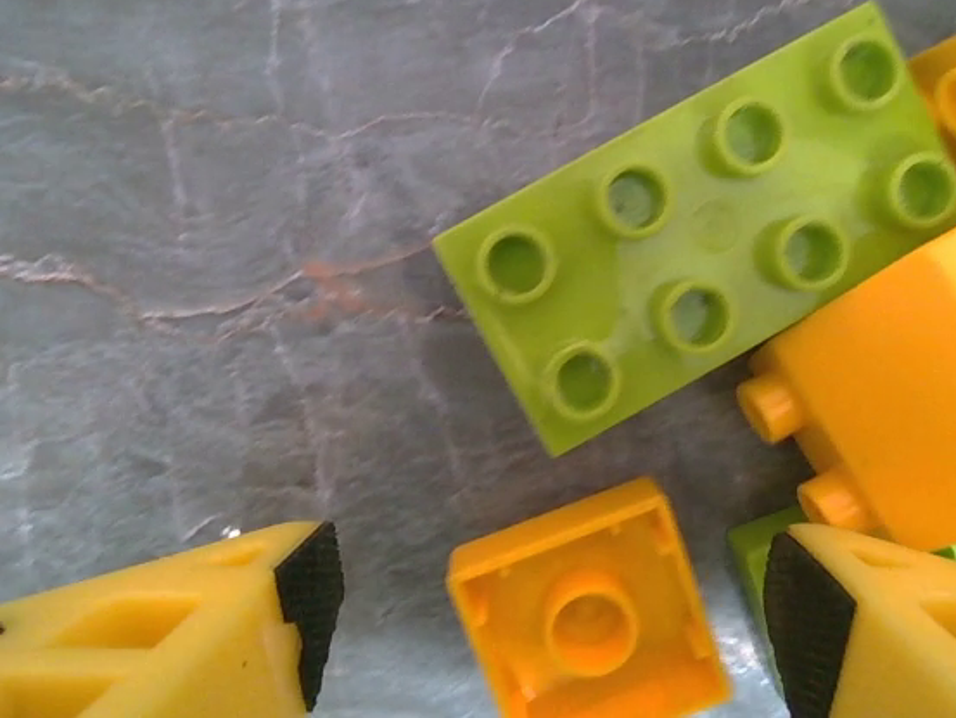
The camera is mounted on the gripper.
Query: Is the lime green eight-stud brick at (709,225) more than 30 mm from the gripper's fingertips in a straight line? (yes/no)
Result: Yes
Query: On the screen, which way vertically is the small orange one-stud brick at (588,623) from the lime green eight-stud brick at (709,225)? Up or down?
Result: Down
